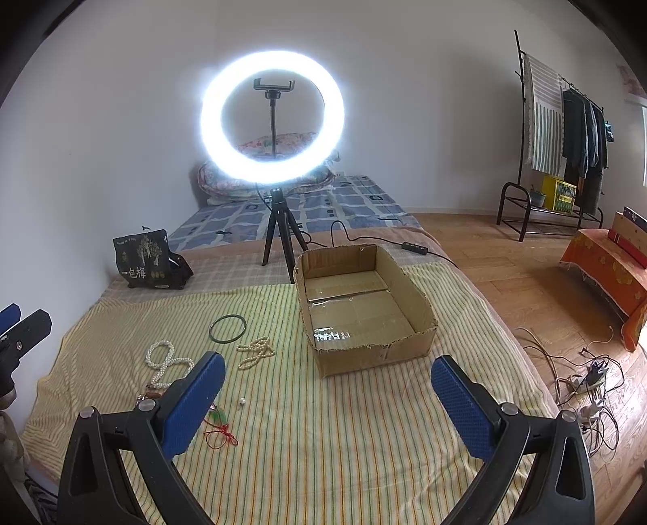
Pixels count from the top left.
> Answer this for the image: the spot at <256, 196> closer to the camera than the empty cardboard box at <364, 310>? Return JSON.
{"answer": false}
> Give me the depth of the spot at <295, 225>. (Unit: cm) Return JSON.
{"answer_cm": 54.1}
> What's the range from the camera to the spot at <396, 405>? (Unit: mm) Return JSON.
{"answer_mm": 272}
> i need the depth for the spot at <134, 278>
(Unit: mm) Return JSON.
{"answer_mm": 518}
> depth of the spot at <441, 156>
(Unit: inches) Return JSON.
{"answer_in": 61.8}
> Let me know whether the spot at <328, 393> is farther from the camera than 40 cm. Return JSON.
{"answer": false}
